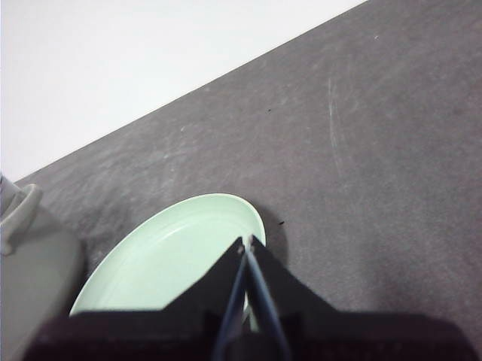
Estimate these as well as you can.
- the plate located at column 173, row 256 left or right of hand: left
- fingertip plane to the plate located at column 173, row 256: 17.7 cm
